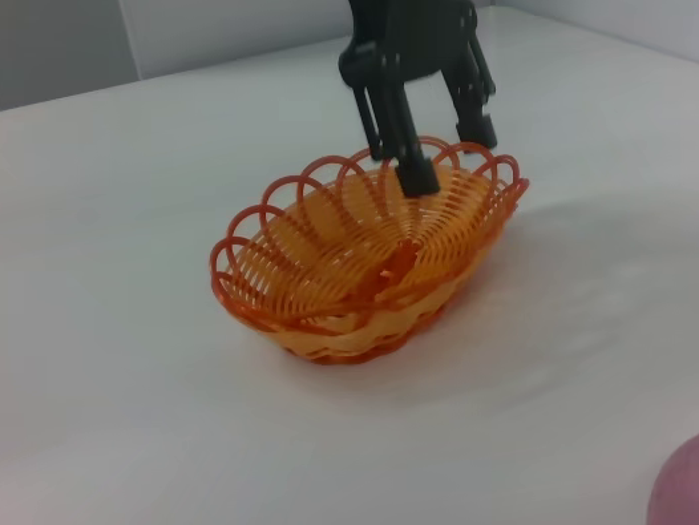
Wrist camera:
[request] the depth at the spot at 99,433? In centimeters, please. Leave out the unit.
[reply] 32.4
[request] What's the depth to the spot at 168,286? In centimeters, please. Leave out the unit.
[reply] 42.3
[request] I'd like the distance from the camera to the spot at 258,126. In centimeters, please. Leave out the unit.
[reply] 62.9
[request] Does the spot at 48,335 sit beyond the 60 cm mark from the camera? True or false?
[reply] False
